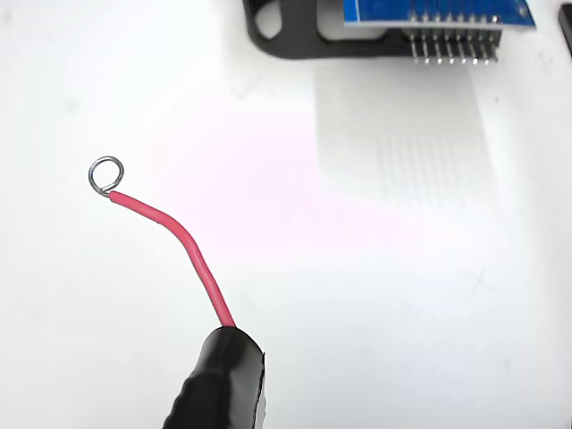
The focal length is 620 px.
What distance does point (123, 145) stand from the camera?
326mm

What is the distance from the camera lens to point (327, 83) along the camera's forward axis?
334 millimetres

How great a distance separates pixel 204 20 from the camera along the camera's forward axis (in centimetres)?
36.7

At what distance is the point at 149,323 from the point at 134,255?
0.037 metres

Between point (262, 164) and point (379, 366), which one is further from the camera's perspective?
point (262, 164)

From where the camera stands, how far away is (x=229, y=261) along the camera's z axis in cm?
29.0

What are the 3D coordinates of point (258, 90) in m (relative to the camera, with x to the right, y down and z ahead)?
(-0.024, -0.070, 0.336)

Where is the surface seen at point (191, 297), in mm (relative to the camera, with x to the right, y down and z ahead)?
(-52, 37, 282)

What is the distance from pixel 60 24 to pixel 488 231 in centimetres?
31.3

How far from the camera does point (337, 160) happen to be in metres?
0.311

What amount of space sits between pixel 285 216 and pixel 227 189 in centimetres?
3.4

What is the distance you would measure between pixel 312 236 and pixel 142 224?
0.281 feet

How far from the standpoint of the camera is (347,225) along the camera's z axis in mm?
294

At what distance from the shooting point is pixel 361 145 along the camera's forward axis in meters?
0.314

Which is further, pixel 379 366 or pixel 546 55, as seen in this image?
pixel 546 55

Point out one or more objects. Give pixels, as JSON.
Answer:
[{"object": "wire", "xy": [186, 238]}, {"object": "board", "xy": [438, 12]}]

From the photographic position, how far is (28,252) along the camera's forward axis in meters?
0.300
